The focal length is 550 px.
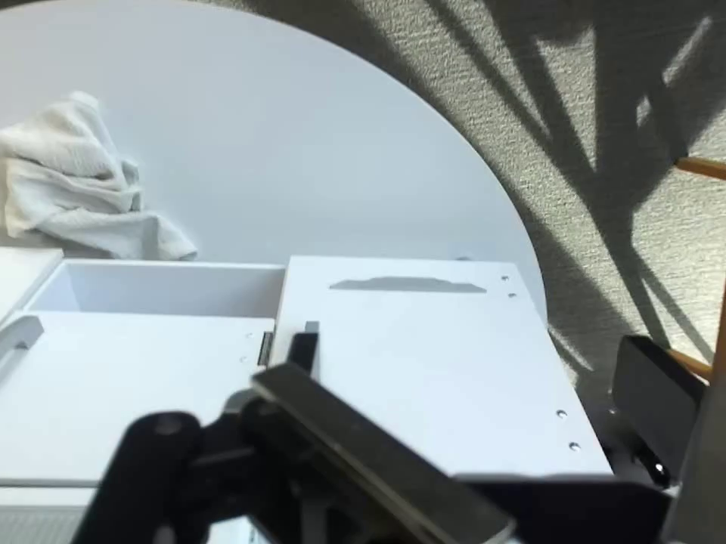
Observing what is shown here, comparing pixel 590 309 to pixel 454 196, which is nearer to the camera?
pixel 454 196

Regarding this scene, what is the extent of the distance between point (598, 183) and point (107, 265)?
4.094 feet

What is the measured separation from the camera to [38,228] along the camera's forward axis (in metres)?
0.599

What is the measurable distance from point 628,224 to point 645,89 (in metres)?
0.362

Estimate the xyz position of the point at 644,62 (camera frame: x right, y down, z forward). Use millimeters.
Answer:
(654, -488, 1289)

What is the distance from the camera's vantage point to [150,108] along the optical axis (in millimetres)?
583

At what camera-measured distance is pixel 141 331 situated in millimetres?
498

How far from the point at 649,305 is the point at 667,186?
389 millimetres

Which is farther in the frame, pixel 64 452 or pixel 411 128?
pixel 411 128

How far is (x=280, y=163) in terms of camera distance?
2.016 feet

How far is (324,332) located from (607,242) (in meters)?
1.267

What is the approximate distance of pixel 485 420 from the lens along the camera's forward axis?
42.4 centimetres

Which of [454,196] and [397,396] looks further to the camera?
[454,196]

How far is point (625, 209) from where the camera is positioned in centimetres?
148.9

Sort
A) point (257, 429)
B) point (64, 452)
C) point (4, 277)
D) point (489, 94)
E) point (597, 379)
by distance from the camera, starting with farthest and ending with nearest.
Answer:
point (597, 379) > point (489, 94) > point (4, 277) > point (64, 452) > point (257, 429)

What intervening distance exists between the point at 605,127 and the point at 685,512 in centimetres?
145.6

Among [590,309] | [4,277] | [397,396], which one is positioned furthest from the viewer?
[590,309]

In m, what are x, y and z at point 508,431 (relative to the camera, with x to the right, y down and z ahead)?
(0.109, 0.120, 0.416)

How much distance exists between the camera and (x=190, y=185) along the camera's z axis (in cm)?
62.5

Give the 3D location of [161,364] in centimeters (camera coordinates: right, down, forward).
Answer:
(-16.8, 7.7, 46.3)

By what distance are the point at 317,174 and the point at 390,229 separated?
0.107m

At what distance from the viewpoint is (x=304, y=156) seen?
2.007ft

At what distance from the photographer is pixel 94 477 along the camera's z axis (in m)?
0.364
